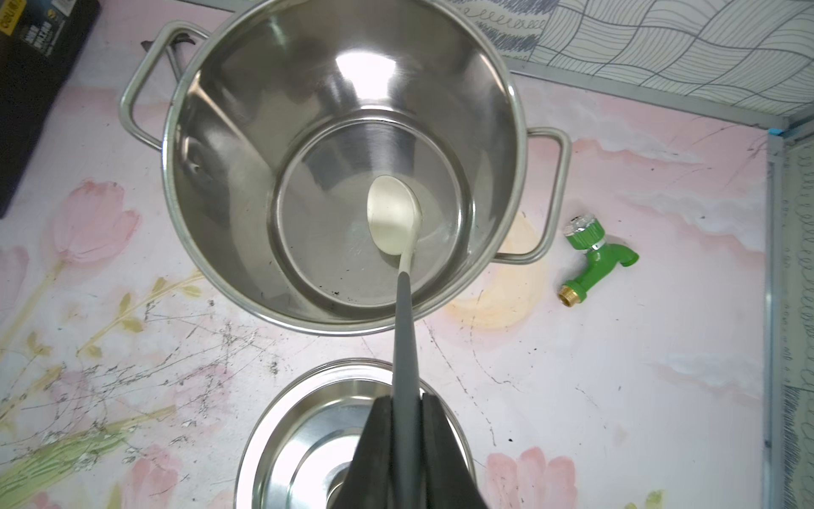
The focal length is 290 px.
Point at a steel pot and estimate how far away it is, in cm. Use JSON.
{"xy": [264, 88], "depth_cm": 27.8}
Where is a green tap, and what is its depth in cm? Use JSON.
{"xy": [594, 260], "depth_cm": 34.2}
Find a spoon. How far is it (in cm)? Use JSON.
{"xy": [394, 216], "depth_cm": 29.3}
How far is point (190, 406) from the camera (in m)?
0.33
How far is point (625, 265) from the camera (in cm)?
34.7
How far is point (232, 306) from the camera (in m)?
0.35
